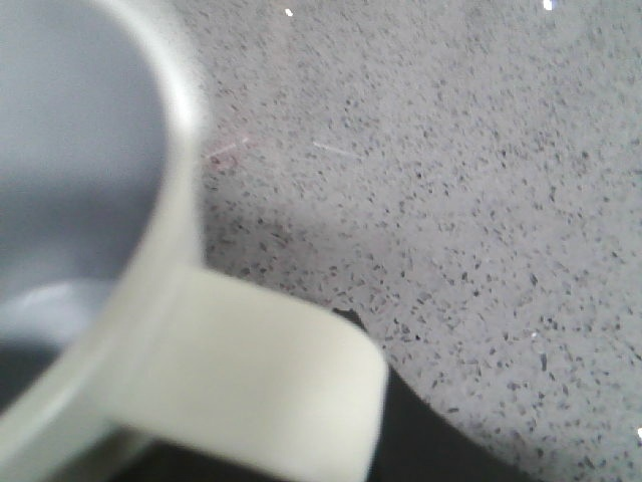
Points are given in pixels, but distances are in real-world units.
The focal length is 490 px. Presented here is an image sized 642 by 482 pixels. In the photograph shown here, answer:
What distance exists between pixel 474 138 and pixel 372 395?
0.156 metres

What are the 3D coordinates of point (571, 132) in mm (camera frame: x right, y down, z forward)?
(103, -40, 203)

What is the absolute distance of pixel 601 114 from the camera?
0.209m

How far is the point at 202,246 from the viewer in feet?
0.526

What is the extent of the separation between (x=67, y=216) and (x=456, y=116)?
148 millimetres

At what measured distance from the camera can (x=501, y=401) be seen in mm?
138

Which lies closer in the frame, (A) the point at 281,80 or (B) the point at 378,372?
(B) the point at 378,372

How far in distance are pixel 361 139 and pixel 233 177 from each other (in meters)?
0.052

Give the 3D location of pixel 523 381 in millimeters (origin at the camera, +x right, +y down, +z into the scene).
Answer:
(58, 43, 142)

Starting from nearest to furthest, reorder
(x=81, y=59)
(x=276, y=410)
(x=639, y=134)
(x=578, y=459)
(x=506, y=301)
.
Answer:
1. (x=276, y=410)
2. (x=81, y=59)
3. (x=578, y=459)
4. (x=506, y=301)
5. (x=639, y=134)

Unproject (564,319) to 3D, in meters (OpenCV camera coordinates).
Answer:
(0.076, 0.028, 0.154)

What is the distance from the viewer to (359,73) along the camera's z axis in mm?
215

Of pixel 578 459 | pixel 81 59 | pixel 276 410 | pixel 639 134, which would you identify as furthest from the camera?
pixel 639 134

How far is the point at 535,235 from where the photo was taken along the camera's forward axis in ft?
0.563

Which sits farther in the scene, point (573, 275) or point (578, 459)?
point (573, 275)

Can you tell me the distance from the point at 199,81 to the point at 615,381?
0.595 ft

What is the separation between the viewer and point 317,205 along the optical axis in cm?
17.2

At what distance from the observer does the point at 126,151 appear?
0.108m

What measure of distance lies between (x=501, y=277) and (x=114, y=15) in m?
0.131

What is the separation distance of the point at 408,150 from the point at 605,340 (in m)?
0.092

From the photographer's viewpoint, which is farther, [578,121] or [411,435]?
[578,121]

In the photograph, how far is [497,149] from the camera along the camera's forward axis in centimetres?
19.4

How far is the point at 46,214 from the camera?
130mm
